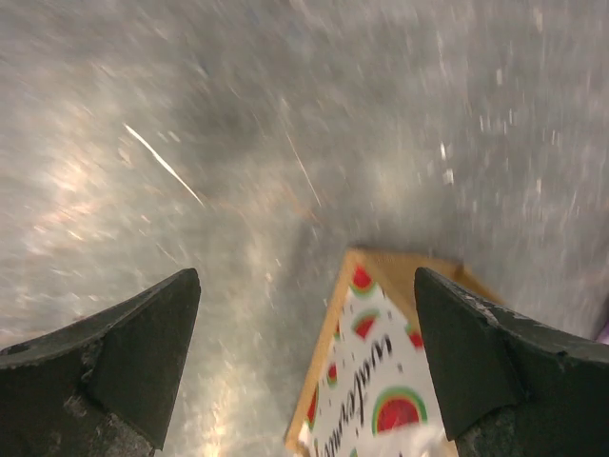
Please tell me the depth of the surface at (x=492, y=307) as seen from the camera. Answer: 10.0 cm.
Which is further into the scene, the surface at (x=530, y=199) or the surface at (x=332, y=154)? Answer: The surface at (x=530, y=199).
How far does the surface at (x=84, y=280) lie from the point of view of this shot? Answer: 25.5 cm.
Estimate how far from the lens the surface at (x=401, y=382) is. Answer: 23.3 cm.
